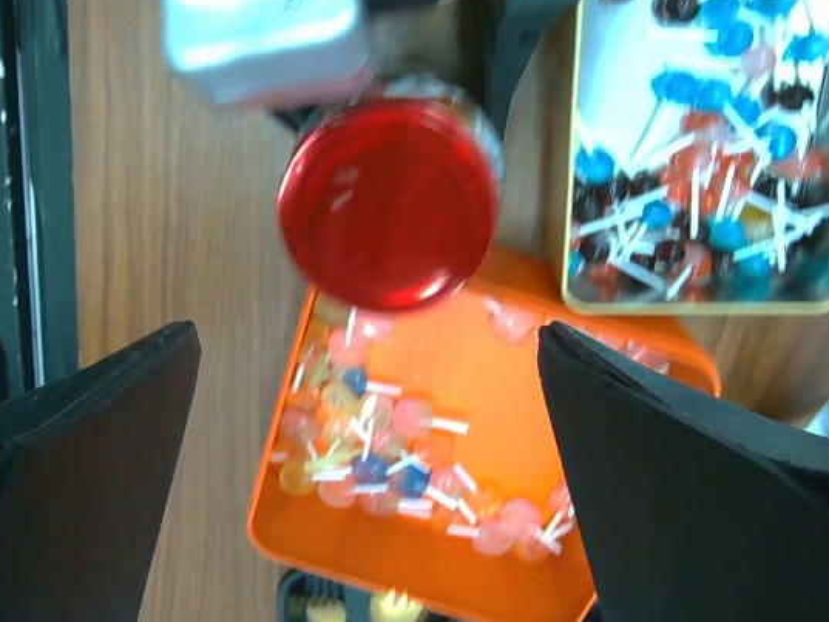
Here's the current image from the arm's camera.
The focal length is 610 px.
Question: Sideways distance, fingertips to the orange tray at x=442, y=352? Answer in a sentence.
Answer: The left-right offset of the orange tray with respect to the end effector is 4.0 centimetres right.

Question: Sideways distance, fingertips to the red lid? Answer in a sentence.
Answer: The left-right offset of the red lid with respect to the end effector is 0.7 centimetres right.

Question: Would the hand remain short of the red lid following a 6 centimetres forward move along its axis?
Answer: Nope

Question: Given the gripper's current pointing direction, how far ahead of the fingertips is the orange tray? Answer in a sentence.
Answer: Counting only the direction the gripper points, the orange tray is ahead of the jaw tips by 9.0 centimetres.

